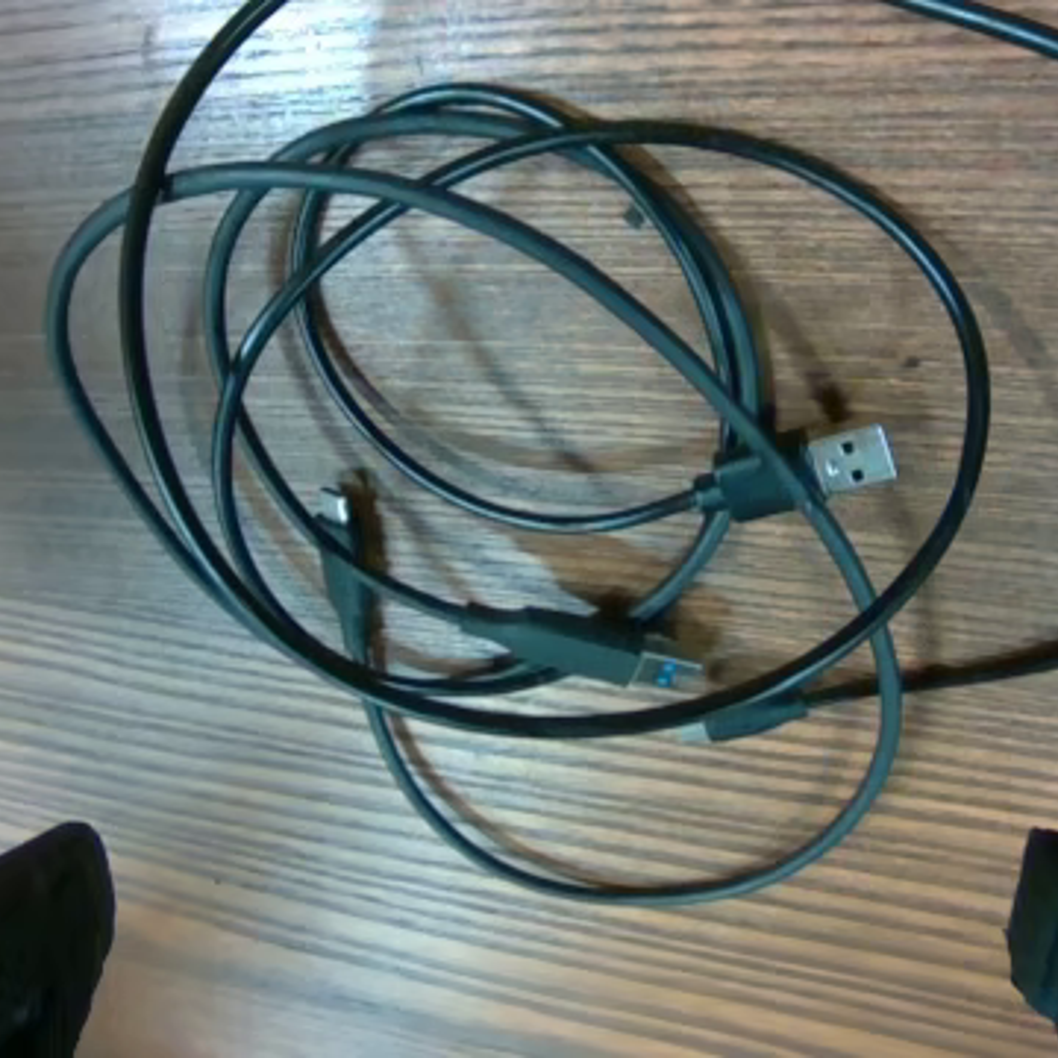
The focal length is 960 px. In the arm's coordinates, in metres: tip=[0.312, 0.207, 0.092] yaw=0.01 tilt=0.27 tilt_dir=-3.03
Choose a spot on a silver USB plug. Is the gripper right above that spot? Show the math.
Silver USB plug: at (850, 465)
Going straight down, the gripper lands at: (715, 503)
Offset right in the picture ≈ 0.023 m
Offset up in the picture ≈ 0.011 m
Picture right, in the arm's axes = (cos(yaw), sin(yaw)) = (cos(0.01), sin(0.01)) = (1.000, 0.010)
Picture up, in the arm's axes = (-sin(yaw), cos(yaw)) = (-0.010, 1.000)
Move = offset right · picture right + offset up · picture up = 0.023 · (1.000, 0.010) + 0.011 · (-0.010, 1.000) = (0.023, 0.011) m
Goal = tip + move = (0.312, 0.207) + (0.023, 0.011) = (0.335, 0.218) m
Distance to move = √(0.023² + 0.011²) = 0.025 m
Lined up (within 0.02 m)? 0.025 ≥ 0.02, so no
